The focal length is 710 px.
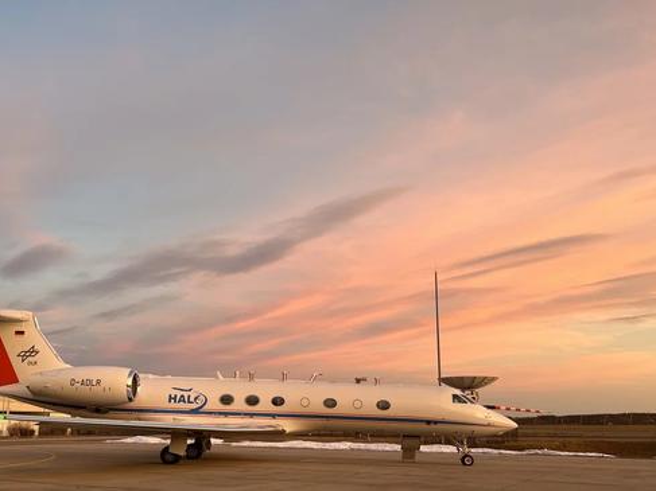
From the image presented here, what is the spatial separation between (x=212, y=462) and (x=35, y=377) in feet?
20.6

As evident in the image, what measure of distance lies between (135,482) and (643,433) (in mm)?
68069

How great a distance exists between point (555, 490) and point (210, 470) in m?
8.94

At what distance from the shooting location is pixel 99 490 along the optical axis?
13861 mm

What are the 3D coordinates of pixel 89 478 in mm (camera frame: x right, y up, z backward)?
(-5657, -5540, -16479)

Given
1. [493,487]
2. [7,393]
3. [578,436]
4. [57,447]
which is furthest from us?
[578,436]

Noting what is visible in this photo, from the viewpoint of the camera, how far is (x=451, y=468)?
67.4ft

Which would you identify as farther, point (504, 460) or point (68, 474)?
point (504, 460)

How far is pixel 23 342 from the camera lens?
74.5ft

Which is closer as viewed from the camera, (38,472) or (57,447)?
(38,472)

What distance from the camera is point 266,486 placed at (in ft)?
49.0

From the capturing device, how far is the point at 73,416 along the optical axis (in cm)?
2284

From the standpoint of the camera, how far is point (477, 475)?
18407 millimetres

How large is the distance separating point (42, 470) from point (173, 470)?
3538mm

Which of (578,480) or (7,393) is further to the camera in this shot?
(7,393)

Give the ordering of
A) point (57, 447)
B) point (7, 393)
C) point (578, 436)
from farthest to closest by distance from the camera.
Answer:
point (578, 436), point (57, 447), point (7, 393)

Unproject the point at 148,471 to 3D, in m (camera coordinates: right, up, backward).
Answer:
(-4.76, -6.02, -18.52)

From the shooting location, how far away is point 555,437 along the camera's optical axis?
5848 cm

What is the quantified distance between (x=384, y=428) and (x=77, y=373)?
9.91 meters

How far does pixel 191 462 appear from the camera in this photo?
72.1ft

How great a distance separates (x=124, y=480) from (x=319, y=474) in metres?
4.92

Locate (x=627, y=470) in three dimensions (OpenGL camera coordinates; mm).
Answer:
(8633, -6522, -21050)

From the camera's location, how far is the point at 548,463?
23.3m
